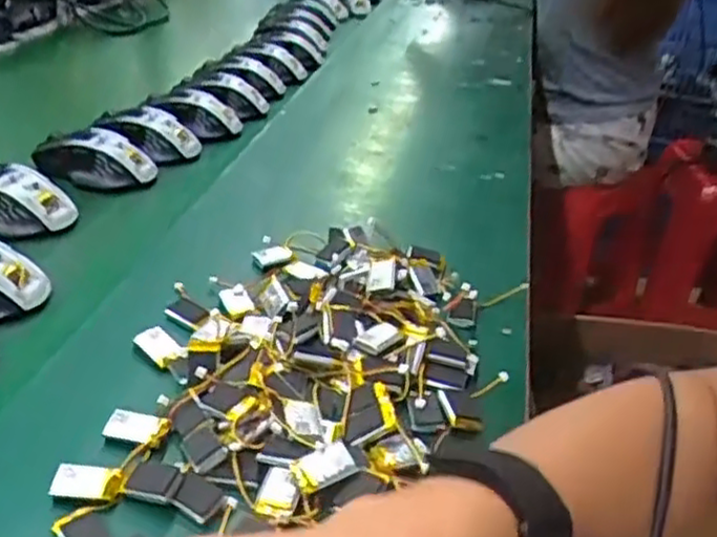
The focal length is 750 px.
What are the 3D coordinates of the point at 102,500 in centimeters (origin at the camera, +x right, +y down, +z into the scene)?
(-13.0, 11.8, 37.6)

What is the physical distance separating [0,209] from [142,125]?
0.21m

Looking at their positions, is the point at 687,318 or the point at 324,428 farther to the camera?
the point at 687,318

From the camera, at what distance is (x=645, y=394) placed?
0.39 metres

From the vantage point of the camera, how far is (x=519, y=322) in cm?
57.9

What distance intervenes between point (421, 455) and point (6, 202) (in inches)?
15.74

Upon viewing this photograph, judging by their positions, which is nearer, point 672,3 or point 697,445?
point 697,445

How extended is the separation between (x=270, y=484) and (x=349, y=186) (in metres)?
0.42

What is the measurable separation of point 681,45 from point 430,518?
6.221 ft

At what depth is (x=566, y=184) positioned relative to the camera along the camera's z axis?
5.451 ft

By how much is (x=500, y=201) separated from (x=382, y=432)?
483 millimetres

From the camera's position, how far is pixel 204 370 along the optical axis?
1.442ft

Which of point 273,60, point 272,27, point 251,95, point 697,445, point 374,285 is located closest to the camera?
point 697,445

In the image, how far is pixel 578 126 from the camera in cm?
158.1

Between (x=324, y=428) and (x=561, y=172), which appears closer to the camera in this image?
(x=324, y=428)

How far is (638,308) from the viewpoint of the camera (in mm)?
2146

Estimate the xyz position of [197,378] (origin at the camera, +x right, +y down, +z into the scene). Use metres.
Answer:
(-0.096, 0.066, 0.445)

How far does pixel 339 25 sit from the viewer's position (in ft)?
4.74

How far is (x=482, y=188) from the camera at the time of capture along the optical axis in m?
0.84

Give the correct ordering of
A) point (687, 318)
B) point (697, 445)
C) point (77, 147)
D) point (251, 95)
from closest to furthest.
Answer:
1. point (697, 445)
2. point (77, 147)
3. point (251, 95)
4. point (687, 318)

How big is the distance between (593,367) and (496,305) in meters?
0.71

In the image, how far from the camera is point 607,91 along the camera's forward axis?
1557 millimetres

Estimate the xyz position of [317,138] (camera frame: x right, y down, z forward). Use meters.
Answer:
(-0.044, -0.140, 0.811)
